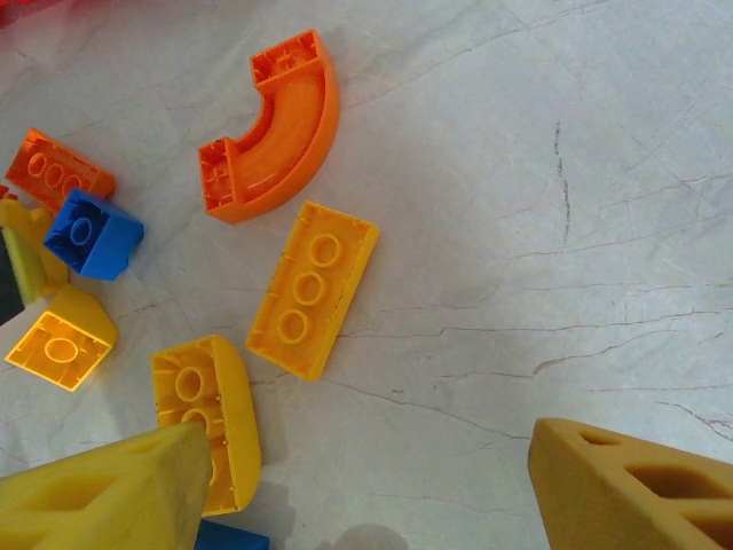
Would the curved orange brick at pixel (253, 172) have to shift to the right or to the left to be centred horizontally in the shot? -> right
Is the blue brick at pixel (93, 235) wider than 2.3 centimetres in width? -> yes
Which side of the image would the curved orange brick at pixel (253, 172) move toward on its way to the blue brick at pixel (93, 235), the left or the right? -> left
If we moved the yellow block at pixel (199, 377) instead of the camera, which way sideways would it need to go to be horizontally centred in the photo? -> right
